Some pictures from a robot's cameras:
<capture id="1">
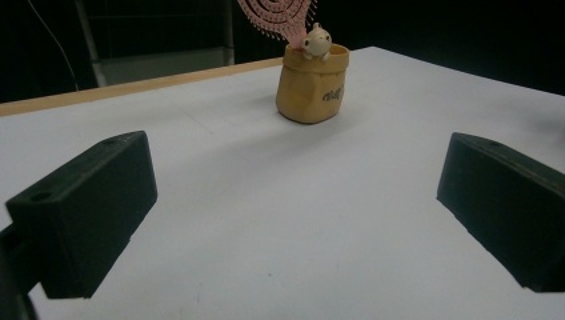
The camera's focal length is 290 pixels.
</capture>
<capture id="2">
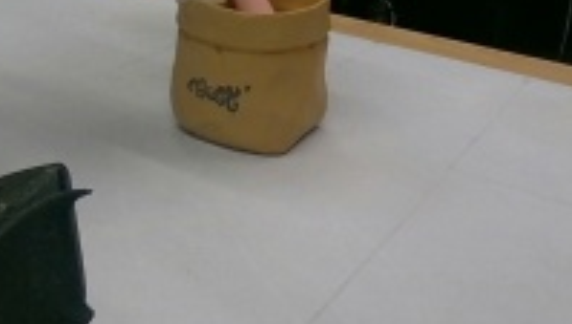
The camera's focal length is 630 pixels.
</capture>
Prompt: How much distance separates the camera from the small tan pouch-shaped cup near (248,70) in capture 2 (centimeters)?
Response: 30.4

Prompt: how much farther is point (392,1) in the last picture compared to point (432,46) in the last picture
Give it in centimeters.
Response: 150.0

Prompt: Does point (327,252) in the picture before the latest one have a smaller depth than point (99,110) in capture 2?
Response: Yes

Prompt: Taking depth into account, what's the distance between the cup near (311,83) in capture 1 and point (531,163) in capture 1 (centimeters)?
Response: 25.7

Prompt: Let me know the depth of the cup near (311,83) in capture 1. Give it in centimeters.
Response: 31.2

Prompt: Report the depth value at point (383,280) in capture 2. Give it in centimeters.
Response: 24.1

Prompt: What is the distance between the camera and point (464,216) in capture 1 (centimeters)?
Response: 8.3

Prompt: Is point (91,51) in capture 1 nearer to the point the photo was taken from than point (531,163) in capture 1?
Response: No

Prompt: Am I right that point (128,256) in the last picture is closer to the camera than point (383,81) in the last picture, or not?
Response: Yes

